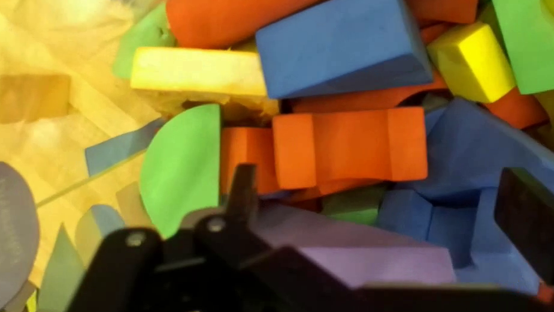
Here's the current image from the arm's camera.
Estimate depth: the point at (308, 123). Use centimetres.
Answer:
21.6 cm.
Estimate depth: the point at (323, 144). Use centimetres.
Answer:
21.9 cm.
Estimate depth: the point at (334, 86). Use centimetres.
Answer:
21.5 cm.
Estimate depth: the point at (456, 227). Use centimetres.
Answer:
23.0 cm.
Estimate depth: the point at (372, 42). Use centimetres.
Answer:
19.4 cm.
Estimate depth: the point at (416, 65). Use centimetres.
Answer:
20.5 cm.
